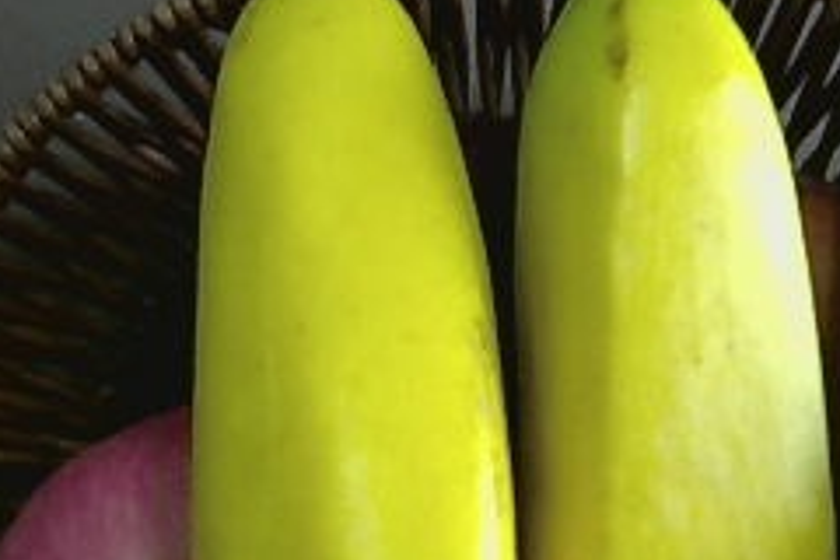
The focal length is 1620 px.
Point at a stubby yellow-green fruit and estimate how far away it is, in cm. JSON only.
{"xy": [351, 463], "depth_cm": 18.4}
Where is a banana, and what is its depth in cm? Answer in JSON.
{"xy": [680, 544], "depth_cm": 18.6}
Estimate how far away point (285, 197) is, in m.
0.201
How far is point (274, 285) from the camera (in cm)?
19.6
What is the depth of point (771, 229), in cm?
19.9
